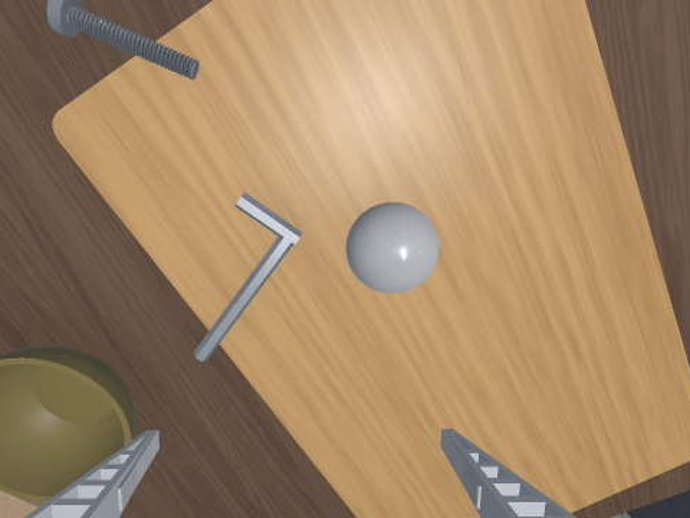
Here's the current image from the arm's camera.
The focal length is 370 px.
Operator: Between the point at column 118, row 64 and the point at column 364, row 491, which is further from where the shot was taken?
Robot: point at column 364, row 491
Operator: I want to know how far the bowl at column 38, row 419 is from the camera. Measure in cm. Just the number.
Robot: 17.9
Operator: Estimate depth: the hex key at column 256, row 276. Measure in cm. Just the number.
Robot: 17.2
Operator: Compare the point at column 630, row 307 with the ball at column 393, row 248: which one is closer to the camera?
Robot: ball at column 393, row 248
